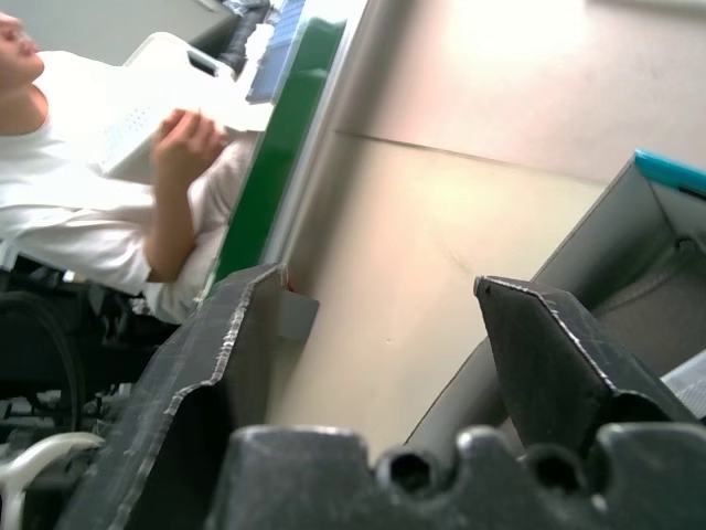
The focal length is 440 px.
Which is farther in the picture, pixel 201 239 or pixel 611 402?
pixel 201 239

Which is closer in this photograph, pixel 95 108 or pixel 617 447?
pixel 617 447

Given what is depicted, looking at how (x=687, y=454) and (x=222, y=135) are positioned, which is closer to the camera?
(x=687, y=454)

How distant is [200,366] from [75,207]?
1001 millimetres

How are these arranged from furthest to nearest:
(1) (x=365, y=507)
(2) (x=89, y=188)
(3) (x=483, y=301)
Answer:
(2) (x=89, y=188) → (3) (x=483, y=301) → (1) (x=365, y=507)

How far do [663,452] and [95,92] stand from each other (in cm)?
115.7

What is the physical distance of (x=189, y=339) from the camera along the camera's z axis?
0.219 ft

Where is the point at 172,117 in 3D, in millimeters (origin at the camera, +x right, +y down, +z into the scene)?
(-294, -243, 723)

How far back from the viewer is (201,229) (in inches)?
38.47

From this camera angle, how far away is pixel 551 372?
7.2cm

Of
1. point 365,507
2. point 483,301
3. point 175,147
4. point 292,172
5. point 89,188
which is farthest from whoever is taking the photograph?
point 89,188

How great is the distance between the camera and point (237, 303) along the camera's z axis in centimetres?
7.4

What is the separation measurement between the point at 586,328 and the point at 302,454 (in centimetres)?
4.9

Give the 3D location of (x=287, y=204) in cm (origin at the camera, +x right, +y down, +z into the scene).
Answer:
(-4.7, -4.5, 33.4)

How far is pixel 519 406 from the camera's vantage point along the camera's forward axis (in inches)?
3.37

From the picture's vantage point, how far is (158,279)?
3.056 feet

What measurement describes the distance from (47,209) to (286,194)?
78.2 cm

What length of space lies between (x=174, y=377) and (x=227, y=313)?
0.014 meters

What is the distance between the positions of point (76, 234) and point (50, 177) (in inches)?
5.26

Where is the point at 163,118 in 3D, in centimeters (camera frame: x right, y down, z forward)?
(-31.4, -24.5, 73.6)

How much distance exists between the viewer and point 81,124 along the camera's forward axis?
0.926m

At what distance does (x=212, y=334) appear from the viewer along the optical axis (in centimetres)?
6.7

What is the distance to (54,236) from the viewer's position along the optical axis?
879mm
